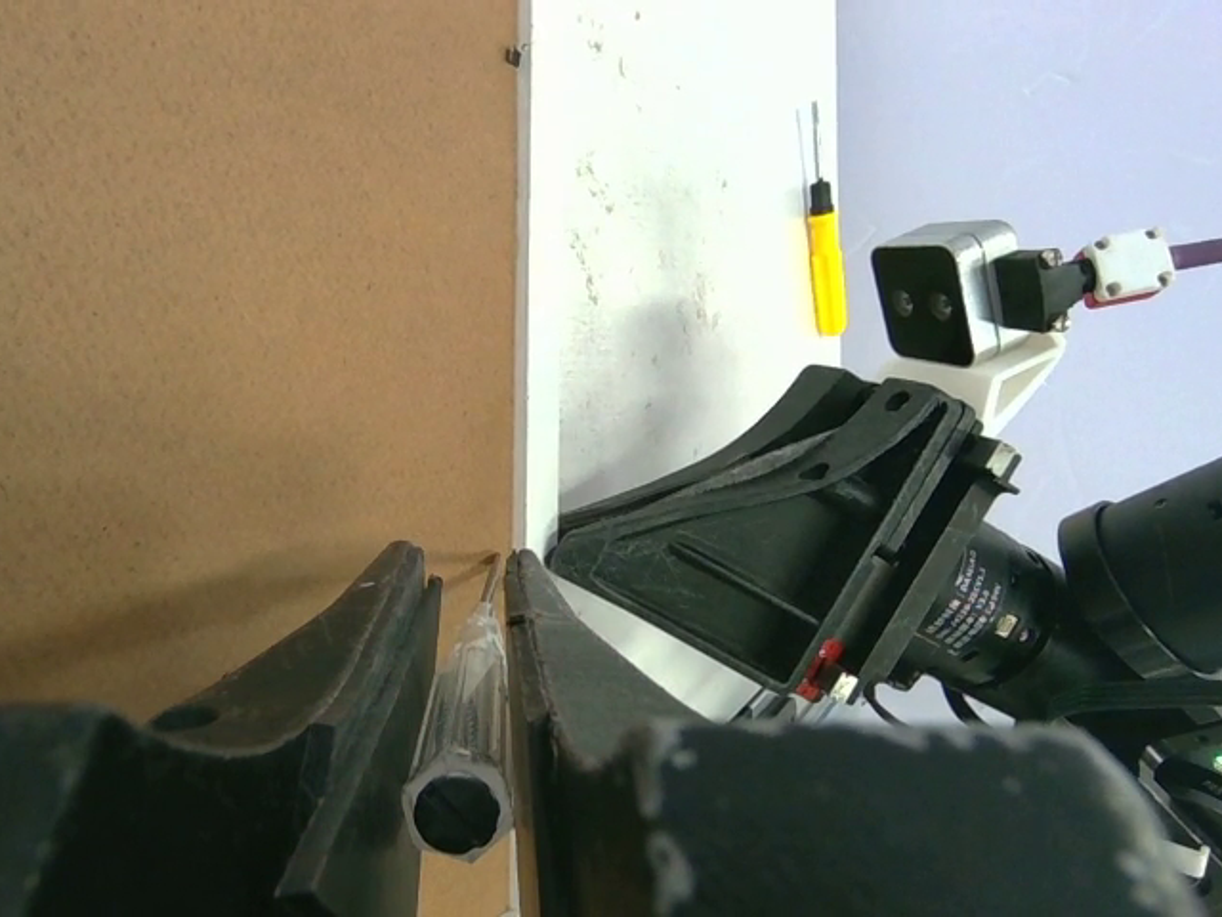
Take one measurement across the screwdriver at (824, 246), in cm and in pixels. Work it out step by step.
True span ~ 14.4 cm
Edge pixels: (812, 106), (833, 334)
Span in pixels = sqrt((833 - 812)**2 + (334 - 106)**2) = 229 px
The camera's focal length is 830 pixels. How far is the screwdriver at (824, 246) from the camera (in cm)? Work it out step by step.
Depth = focal length * true span / span in pixels = 830 * 14.4 / 229 = 52.2 cm
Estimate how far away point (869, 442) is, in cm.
24.3
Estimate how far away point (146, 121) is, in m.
0.154
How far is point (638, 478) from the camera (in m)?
0.351
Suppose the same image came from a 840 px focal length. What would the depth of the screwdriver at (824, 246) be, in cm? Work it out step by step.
Depth = focal length * true span / span in pixels = 840 * 14.4 / 229 = 52.8 cm
